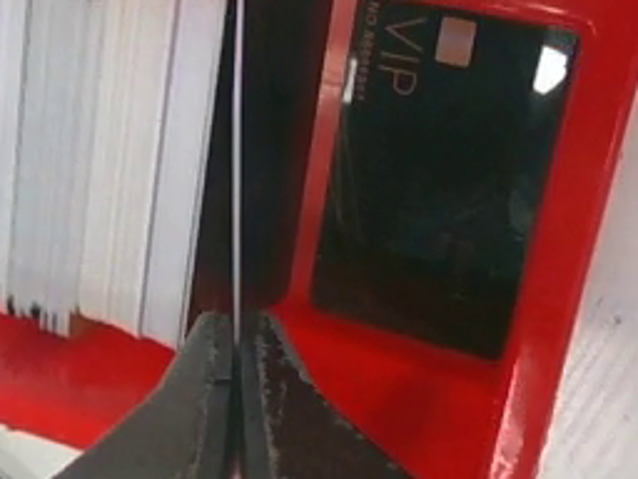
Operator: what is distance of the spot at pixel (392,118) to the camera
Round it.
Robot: 24cm
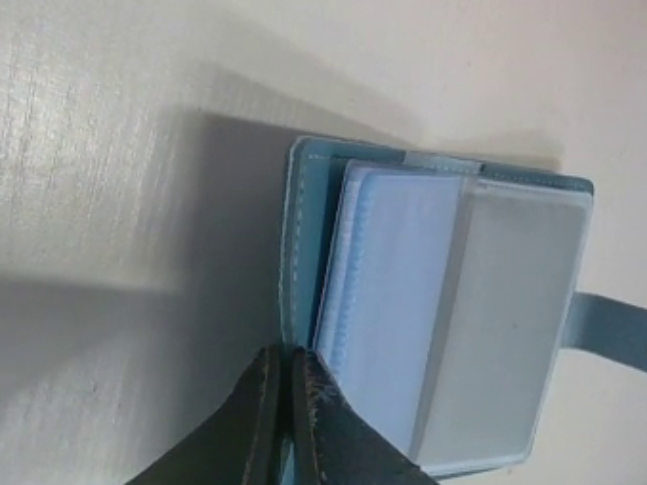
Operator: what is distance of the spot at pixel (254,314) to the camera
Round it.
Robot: 18cm
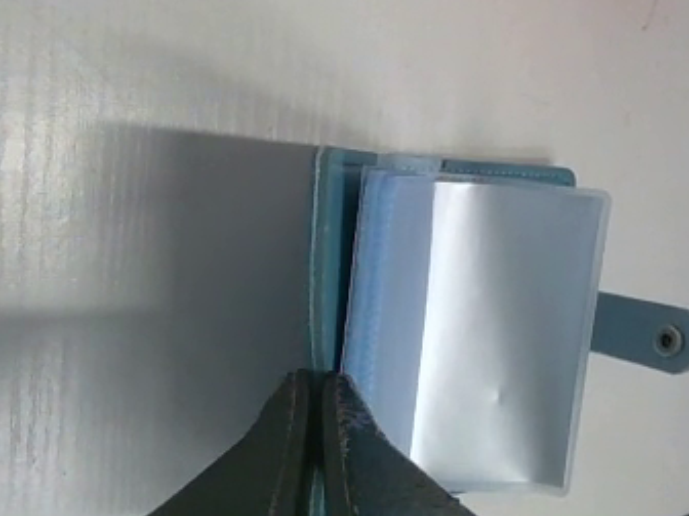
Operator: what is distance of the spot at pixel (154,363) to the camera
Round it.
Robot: 18cm
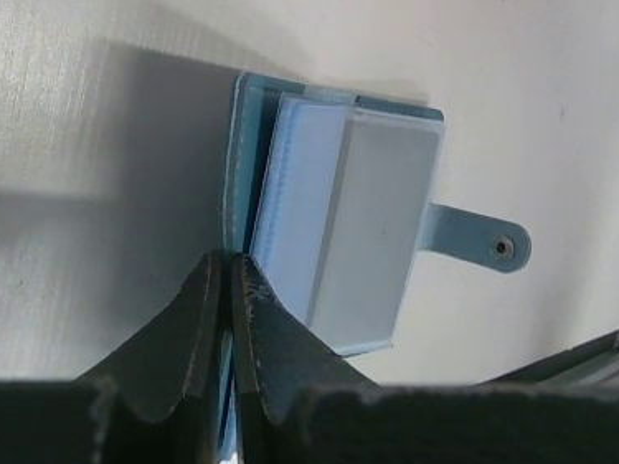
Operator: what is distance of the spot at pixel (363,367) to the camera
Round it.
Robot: 29cm
